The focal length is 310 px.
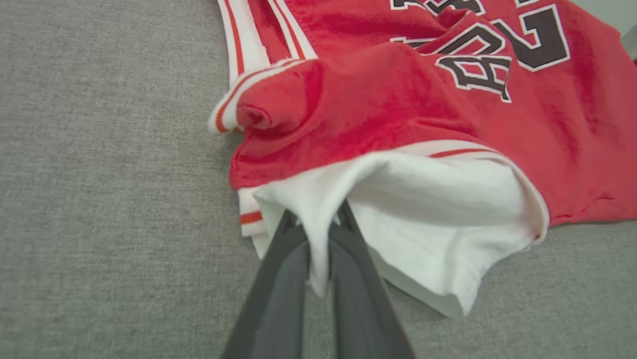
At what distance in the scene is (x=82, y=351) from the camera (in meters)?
0.091

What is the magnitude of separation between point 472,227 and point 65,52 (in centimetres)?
19.9

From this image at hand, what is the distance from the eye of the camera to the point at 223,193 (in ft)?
0.418

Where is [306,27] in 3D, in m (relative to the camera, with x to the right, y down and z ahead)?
(-0.007, -0.097, 0.195)

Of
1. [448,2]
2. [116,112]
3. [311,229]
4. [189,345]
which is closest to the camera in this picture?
[311,229]

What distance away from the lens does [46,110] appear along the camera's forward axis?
0.119 meters

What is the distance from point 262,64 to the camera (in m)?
0.165

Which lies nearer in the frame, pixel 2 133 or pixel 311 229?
pixel 311 229

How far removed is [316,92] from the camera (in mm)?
117

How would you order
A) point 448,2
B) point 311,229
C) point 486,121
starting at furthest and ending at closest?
point 448,2 > point 486,121 > point 311,229

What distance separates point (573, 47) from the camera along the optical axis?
0.762ft

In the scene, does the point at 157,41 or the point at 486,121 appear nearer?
the point at 157,41

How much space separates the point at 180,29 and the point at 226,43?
0.026m

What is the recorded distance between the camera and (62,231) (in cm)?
10.3

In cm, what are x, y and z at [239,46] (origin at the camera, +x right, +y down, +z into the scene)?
(-4.3, -7.2, 16.5)

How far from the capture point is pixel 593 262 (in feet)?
0.600

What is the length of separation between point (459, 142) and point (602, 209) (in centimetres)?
14.0

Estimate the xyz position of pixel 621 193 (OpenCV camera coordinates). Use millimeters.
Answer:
(205, 10, 210)

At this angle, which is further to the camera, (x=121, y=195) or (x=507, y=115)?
(x=507, y=115)

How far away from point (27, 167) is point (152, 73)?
6.6 centimetres

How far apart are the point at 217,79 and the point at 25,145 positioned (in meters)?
0.084

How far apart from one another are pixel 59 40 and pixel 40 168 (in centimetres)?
7.2

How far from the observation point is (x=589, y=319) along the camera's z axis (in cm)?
16.5
